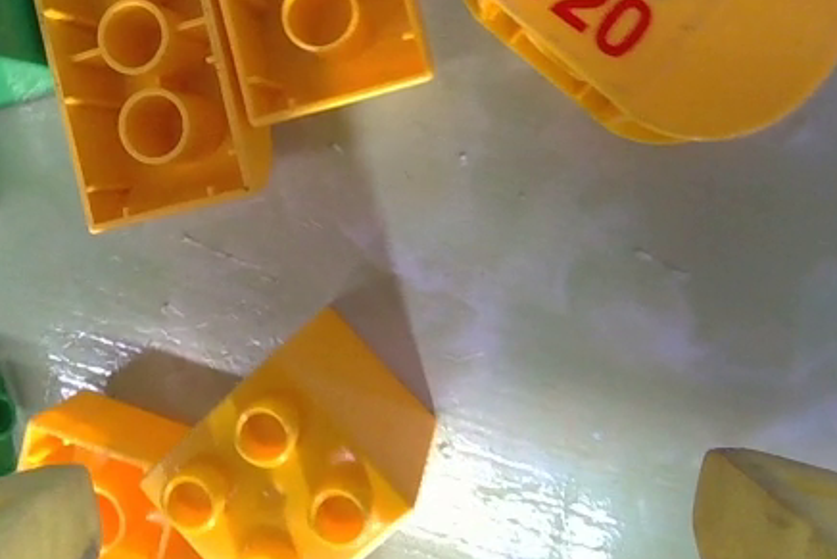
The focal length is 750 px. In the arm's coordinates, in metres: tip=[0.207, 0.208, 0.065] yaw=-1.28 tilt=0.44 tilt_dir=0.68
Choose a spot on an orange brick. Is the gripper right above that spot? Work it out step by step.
Orange brick: pixel (281, 479)
Spot straight below the gripper: (443, 379)
Offset right in the image ≈ -0.020 m
Offset up in the image ≈ -0.005 m
Image right, in the arm's axes = (cos(yaw), sin(yaw)) = (cos(-1.28), sin(-1.28)) = (0.287, -0.958)
Image up, in the arm's axes = (-sin(yaw), cos(yaw)) = (0.958, 0.287)
Move = offset right * image right + offset up * image up = -0.020 * (0.287, -0.958) + (-0.005) * (0.958, 0.287) = (-0.011, 0.018) m
Goal = tip + move = (0.207, 0.208) + (-0.011, 0.018) = (0.196, 0.226) m
Length of the move = sqrt((-0.011)^2 + 0.018^2) = 0.021 m
Lined up (within 0.02 m)? 0.021 >= 0.02, so no
